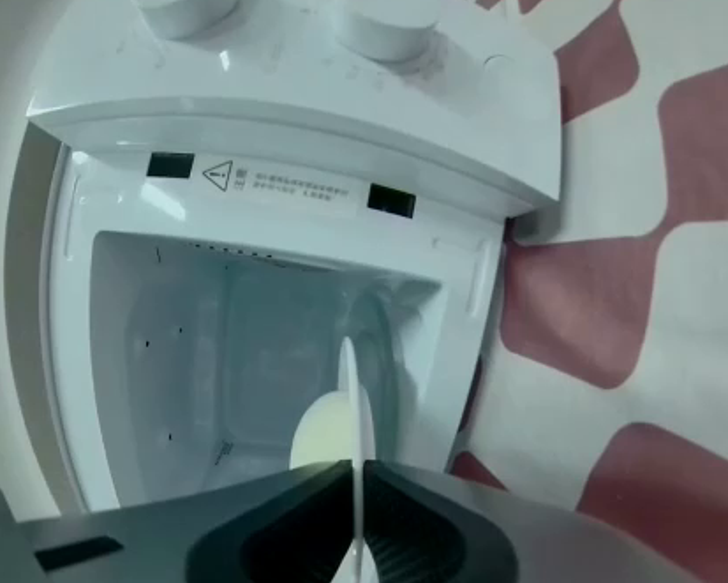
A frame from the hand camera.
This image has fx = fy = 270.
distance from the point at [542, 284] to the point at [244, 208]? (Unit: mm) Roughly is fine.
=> Approximately 150 mm.
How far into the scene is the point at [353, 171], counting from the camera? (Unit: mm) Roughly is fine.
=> Approximately 116 mm.
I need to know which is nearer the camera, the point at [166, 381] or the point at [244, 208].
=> The point at [244, 208].
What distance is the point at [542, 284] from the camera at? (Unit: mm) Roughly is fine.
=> 127 mm, roughly.
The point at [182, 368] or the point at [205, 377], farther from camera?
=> The point at [205, 377] sits farther back.
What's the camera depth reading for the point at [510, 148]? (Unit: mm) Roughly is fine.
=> Roughly 99 mm.
